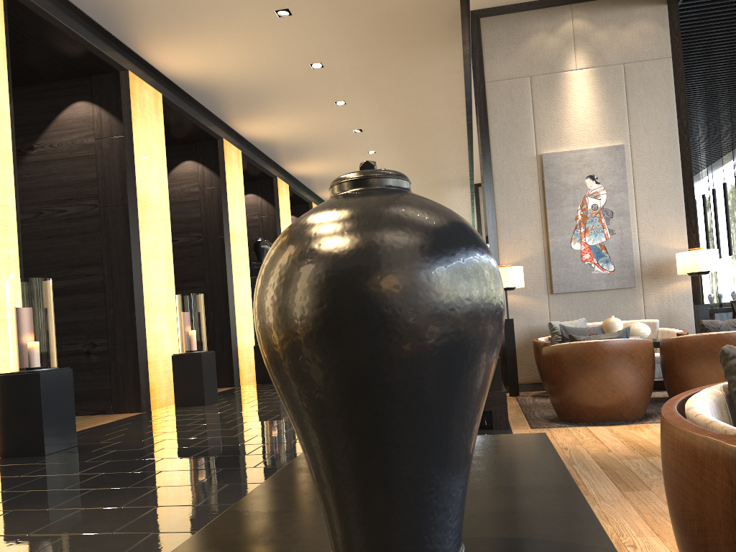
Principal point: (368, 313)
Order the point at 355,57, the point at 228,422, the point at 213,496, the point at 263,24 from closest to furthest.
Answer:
1. the point at 213,496
2. the point at 228,422
3. the point at 263,24
4. the point at 355,57

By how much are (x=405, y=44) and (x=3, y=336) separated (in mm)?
5784

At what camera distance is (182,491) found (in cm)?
340

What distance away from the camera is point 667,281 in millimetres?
6603

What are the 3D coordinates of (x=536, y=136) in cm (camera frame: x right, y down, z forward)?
(181, -190, 684)

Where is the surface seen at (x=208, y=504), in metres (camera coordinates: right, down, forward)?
(-0.77, 0.93, 3.09)

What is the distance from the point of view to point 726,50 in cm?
797

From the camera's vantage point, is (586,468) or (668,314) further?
(668,314)

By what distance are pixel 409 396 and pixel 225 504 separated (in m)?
2.65

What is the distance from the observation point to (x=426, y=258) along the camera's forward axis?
0.66 metres

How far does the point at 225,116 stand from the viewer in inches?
405

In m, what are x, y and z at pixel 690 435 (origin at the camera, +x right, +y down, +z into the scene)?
(0.64, 0.24, 1.27)

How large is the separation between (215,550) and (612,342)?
4025mm

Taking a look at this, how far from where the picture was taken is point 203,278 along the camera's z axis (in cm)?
1061

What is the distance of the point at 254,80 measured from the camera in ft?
29.3

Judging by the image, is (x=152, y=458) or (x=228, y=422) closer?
(x=152, y=458)

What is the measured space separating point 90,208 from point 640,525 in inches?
285

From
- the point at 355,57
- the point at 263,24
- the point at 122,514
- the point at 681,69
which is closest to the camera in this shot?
the point at 122,514

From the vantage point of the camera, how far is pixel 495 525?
872 millimetres

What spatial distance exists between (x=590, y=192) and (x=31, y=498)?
5753 mm

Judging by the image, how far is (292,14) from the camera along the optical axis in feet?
23.5

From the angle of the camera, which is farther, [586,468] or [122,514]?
[586,468]

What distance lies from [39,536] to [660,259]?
20.0 feet
